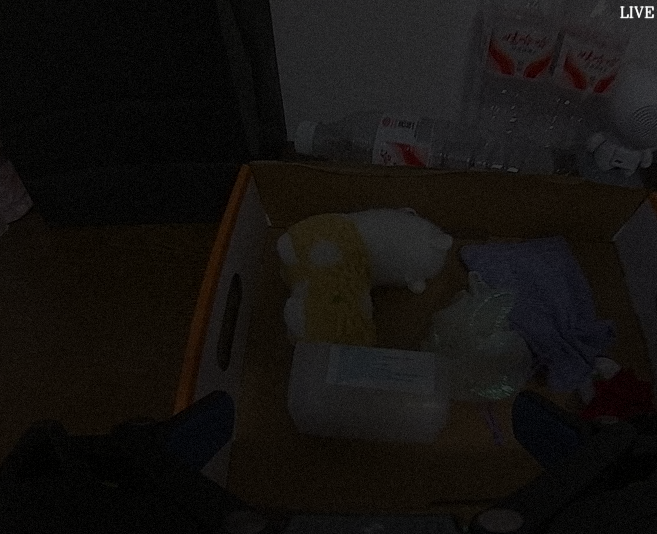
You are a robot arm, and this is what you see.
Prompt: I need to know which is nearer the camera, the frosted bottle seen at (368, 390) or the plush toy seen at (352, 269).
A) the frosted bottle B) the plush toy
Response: A

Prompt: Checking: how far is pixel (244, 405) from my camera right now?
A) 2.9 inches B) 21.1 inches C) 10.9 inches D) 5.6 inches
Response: C

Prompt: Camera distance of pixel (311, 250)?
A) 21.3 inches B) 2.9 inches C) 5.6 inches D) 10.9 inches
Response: D

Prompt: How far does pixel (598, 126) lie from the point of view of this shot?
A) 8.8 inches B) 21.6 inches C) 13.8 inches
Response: C

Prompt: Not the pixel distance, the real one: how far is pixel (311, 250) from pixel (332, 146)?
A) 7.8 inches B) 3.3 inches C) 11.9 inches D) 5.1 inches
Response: D

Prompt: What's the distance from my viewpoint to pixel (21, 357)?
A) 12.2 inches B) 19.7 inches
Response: A

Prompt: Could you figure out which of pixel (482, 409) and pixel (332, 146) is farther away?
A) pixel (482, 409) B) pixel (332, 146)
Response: B

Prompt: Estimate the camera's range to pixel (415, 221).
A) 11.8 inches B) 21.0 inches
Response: A

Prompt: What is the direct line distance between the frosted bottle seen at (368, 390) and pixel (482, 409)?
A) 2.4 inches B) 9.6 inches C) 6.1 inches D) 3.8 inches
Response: D

